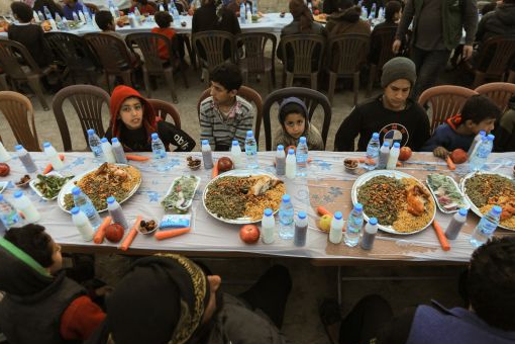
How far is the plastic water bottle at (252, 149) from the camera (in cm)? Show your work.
Opposite edges: (250, 130), (252, 168)
Physical size ≈ 31.4 cm
Apparent size = √((252 − 250)² + (168 − 130)²) = 38 px
Focal length ≈ 320 px
Depth = focal length × physical size / apparent size = 320 × 31.4 / 38 = 264.4 cm
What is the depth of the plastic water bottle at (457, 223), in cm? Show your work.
Opposite edges: (465, 207), (448, 239)
Physical size ≈ 21.8 cm
Apparent size = √((465 − 448)² + (239 − 207)²) = 36 px
Depth = focal length × physical size / apparent size = 320 × 21.8 / 36 = 193.8 cm
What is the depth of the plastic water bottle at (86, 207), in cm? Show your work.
Opposite edges: (71, 190), (100, 222)
Physical size ≈ 26.5 cm
Apparent size = √((100 − 71)² + (222 − 190)²) = 43 px
Depth = focal length × physical size / apparent size = 320 × 26.5 / 43 = 197.2 cm
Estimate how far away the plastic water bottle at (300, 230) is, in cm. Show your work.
Opposite edges: (301, 210), (300, 246)
Physical size ≈ 21.4 cm
Apparent size = √((301 − 300)² + (246 − 210)²) = 36 px
Depth = focal length × physical size / apparent size = 320 × 21.4 / 36 = 190.2 cm
